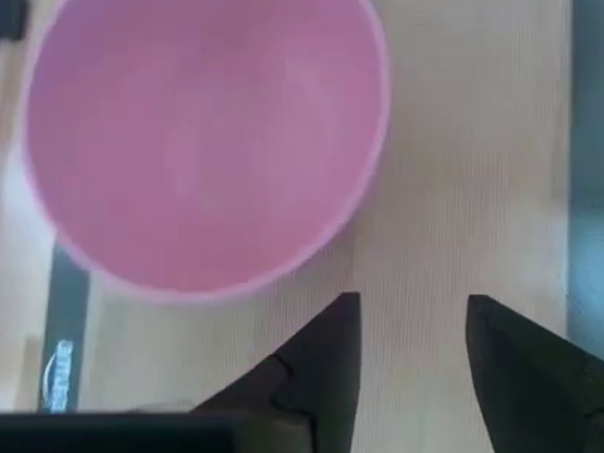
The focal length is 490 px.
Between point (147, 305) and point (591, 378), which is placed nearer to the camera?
point (591, 378)

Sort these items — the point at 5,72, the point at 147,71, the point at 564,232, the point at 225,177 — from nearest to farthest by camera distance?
1. the point at 564,232
2. the point at 147,71
3. the point at 225,177
4. the point at 5,72

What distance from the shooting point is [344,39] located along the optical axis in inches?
7.27

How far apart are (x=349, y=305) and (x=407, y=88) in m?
0.163

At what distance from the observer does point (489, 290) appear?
8.31 inches

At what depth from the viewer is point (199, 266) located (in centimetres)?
21.2

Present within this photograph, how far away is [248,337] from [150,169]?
93mm

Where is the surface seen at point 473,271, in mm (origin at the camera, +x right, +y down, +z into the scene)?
(79, 21, 214)

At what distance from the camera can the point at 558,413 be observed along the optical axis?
0.060m

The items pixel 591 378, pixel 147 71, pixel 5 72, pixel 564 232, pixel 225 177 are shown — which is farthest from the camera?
pixel 5 72

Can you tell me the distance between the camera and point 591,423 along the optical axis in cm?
5.2

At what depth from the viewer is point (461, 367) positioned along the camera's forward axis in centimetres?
21.1

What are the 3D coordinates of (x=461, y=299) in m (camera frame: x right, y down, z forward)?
(0.073, 0.034, 0.214)

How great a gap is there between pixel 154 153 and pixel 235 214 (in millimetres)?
48

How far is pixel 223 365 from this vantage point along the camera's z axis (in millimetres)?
246

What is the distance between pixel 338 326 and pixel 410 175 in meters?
0.155

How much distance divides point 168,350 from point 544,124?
0.215m

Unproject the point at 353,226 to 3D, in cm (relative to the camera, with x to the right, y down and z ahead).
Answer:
(2.5, 0.0, 23.3)

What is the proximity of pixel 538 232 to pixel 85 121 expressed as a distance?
20.4 centimetres

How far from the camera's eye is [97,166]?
22.6 centimetres

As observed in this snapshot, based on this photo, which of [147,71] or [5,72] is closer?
[147,71]

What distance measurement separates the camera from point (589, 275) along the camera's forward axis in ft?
0.651
